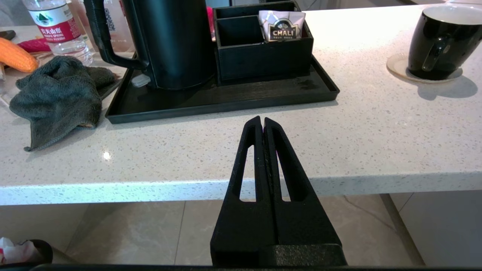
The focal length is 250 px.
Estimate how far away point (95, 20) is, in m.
0.32
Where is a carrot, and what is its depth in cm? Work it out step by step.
Pixel: (15, 56)
Opposite edges: (12, 67), (21, 47)
Size in the image = √((21 - 12)² + (67 - 47)²) = 22 px
True size ≈ 4.4 cm
Depth = focal length · true size / size in the image = 250 · 4.4 / 22 = 50.0 cm
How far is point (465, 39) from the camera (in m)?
0.35
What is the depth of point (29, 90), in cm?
37.8
